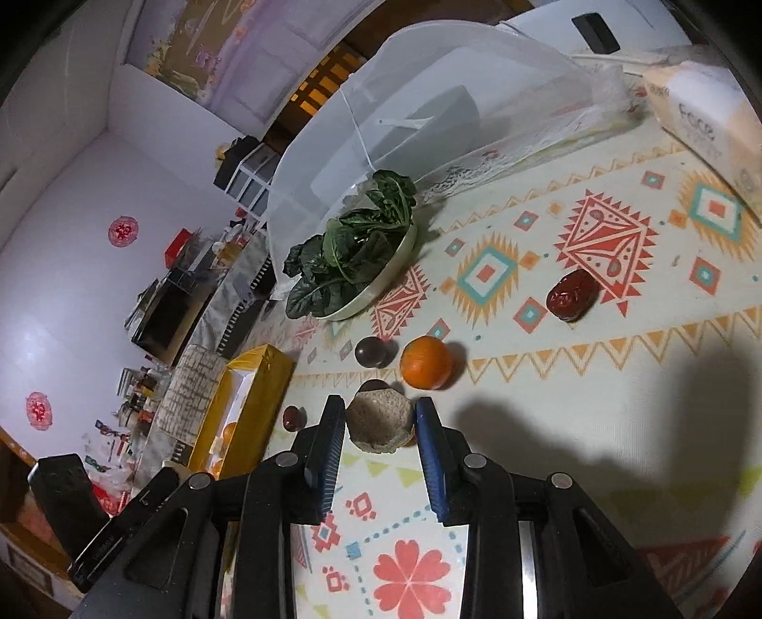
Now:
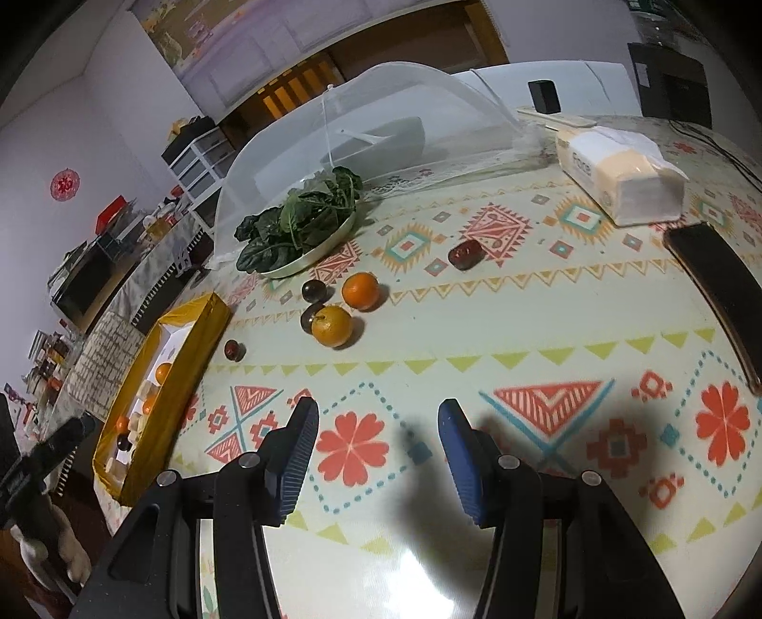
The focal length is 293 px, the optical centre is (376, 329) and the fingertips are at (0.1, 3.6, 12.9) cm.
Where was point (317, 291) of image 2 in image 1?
[374, 353]
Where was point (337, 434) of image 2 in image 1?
[396, 562]
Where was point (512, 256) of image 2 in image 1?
[639, 293]
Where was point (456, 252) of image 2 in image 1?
[558, 297]
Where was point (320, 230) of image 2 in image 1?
[370, 262]
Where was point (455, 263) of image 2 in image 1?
[558, 313]
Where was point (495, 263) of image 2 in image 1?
[616, 307]
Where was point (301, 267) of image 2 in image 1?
[361, 306]
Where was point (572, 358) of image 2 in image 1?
[709, 502]
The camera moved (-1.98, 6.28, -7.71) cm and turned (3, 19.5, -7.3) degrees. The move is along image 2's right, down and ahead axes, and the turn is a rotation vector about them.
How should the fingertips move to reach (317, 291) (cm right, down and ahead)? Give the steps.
Same point in image 1: (374, 353)
Lens distortion: small
Without the rotation = (374, 353) rotated by (-3, -19.5, 7.3) degrees = (266, 364)
Shift in y = 364 - 291 = 73 px
Pixels from centre = 364 - 329 = 35 px
Depth = (focal length × move down - pixels from centre × move ahead) / shift = (293 × 6.28 - 35 × (-7.71)) / 73 = (1840.04 - (-269.85)) / 73 = 2109.89 / 73 = 28.9 cm
Right of the camera = (x - centre x) × depth / focal length = (317 - 376) × 28.9 / 293 = -5.8 cm
Down from the camera = (y - centre y) × depth / focal length = (291 - 329) × 28.9 / 293 = -3.7 cm
From the fingertips = (right, down, depth) - fingertips = (-5.8, -3.7, 28.9) - (0.1, 3.6, 12.9) = (-5.9, -7.3, 16.0) cm
Between the fingers? no
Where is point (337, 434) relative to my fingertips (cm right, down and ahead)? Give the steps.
Same point in image 1: (396, 562)
Lens distortion: too large to triangulate
Estimated depth ≈ 18.8 cm
Right of the camera ≈ -2.6 cm
Down from the camera ≈ 7.1 cm
From the fingertips = (right, down, depth) - fingertips = (-2.6, 7.1, 18.8) - (0.1, 3.6, 12.9) = (-2.7, 3.5, 5.9) cm
Between the fingers? no
